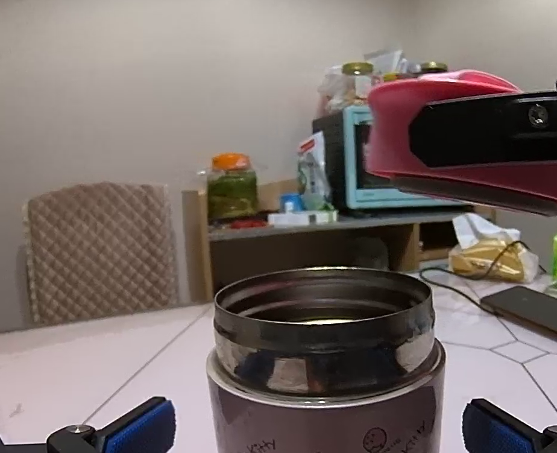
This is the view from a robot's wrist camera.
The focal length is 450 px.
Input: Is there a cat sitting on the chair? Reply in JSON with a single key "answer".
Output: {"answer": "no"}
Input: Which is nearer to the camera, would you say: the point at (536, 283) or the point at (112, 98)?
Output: The point at (536, 283).
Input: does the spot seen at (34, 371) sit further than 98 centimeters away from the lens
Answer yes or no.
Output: No.
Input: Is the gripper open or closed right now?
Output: It is open.
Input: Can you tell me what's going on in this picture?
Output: An open metal-rimmed container stands on a white table between the gripper's fingers, with a pink and black object at the upper right and a quilted chair and a cluttered shelf behind.
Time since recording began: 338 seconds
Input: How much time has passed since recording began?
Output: 338 seconds have passed since recording began.
